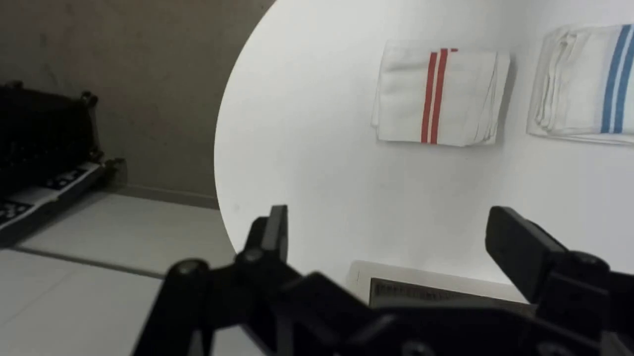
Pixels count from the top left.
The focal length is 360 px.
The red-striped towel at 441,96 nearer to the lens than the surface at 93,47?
Yes
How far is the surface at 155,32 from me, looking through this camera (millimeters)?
The surface at 155,32 lies at roughly 1459 millimeters from the camera.
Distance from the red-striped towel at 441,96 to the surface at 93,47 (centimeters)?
The segment joining the surface at 93,47 and the red-striped towel at 441,96 has a length of 155.6 centimeters.
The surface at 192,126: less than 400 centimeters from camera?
Yes
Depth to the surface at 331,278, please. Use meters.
In this image, the depth of the surface at 331,278 is roughly 0.803 meters.
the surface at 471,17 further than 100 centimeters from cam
No
